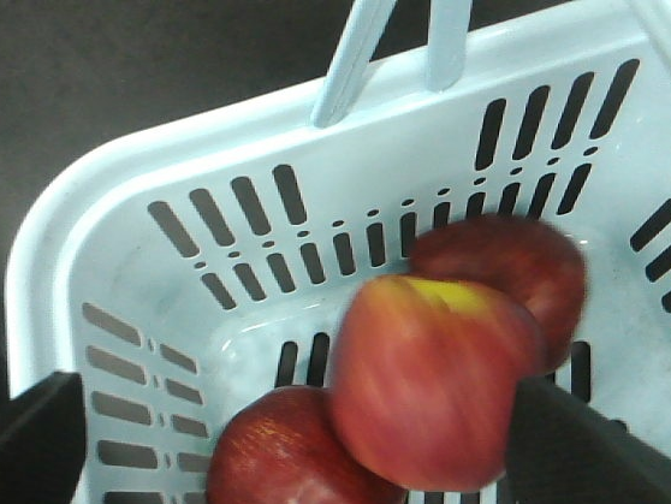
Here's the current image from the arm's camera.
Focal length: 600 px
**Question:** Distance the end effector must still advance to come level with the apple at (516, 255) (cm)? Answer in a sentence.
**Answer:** In the gripper's forward direction, the gap from the tips to the apple at (516, 255) measures 12.9 centimetres.

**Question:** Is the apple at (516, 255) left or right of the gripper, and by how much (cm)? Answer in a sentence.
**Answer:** Measured left/right from the fingertips, the apple at (516, 255) sits 8.7 centimetres right.

